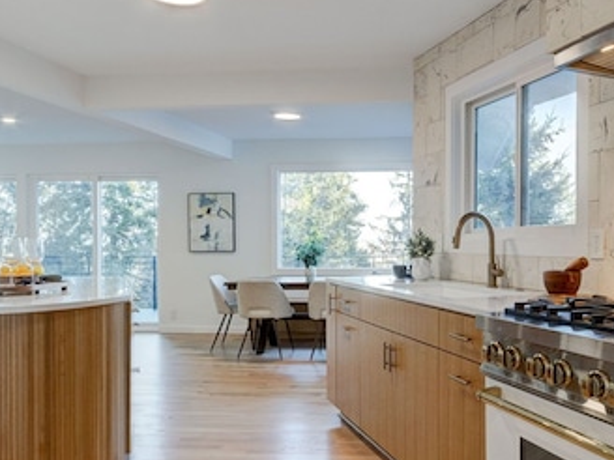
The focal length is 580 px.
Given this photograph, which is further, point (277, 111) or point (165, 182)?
point (165, 182)

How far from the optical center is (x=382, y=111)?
5.40m

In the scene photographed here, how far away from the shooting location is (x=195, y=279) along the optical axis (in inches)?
297

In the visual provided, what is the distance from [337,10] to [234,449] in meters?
2.45

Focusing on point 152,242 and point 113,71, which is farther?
point 152,242

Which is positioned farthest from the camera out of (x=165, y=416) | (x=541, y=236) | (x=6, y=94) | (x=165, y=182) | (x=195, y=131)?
(x=165, y=182)

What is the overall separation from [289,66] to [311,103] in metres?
0.34

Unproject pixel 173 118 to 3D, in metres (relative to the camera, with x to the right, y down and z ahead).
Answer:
(-1.26, -1.07, 5.81)

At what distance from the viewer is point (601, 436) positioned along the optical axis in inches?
51.4

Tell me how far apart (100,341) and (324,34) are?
2106mm

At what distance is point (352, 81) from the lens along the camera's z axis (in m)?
4.25

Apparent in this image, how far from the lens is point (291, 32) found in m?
3.49

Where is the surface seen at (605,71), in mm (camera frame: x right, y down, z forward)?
(996, -528, 1838)

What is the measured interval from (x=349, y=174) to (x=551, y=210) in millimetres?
4688

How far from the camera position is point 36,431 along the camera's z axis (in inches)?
102

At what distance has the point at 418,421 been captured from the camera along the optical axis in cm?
245

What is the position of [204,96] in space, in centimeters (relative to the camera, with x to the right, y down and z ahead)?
(-75, -101, 453)

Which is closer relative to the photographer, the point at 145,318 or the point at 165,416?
the point at 165,416

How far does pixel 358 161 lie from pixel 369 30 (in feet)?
12.2

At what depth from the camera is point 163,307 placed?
7.60 metres

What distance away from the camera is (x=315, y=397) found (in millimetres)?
4322

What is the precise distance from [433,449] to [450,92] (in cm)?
203

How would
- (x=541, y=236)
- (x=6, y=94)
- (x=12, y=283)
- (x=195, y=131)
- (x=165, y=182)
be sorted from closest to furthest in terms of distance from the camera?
(x=541, y=236) < (x=12, y=283) < (x=6, y=94) < (x=195, y=131) < (x=165, y=182)
